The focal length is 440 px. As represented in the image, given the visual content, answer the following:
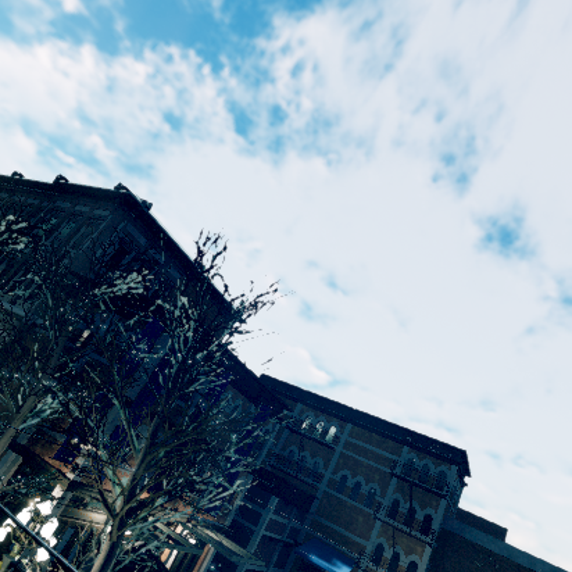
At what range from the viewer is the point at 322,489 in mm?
27426

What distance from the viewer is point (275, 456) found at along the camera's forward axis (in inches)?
1124

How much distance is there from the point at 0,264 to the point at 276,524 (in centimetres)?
1944

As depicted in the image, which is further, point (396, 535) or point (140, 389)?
point (396, 535)

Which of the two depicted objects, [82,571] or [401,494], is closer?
[82,571]

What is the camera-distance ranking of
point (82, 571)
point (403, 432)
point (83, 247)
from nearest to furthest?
point (82, 571) < point (83, 247) < point (403, 432)

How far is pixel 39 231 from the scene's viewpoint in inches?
942

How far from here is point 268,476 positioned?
79.6 feet

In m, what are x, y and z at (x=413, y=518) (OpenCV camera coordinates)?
(7.38, 13.41, 24.83)

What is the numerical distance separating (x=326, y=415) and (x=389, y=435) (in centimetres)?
458

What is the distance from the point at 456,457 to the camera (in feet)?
83.6

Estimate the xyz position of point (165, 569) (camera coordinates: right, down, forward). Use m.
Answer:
(-3.99, 9.71, 15.59)

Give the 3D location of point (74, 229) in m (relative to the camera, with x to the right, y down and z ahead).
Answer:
(-9.97, -2.63, 22.40)

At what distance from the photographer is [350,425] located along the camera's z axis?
29.0m

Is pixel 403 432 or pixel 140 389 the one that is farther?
pixel 403 432

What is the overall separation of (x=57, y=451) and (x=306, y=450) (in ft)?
60.4

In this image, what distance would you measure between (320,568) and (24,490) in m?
18.9

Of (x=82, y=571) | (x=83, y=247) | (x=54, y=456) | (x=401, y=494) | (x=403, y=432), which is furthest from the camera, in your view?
(x=403, y=432)

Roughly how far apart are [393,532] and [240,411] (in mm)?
11115

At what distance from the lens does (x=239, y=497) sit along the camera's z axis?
2239 centimetres

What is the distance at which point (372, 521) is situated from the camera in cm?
2543

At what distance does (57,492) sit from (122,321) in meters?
6.55

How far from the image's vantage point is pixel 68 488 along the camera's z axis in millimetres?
13469
